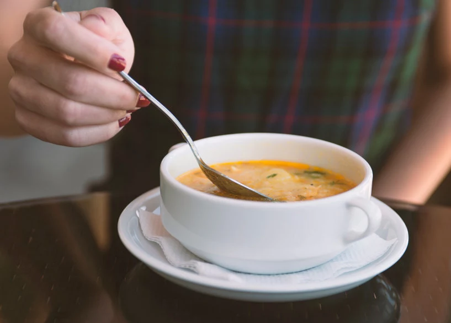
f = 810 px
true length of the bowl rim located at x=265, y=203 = 0.119 m
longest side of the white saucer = 0.145 m
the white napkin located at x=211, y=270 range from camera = 0.448 m
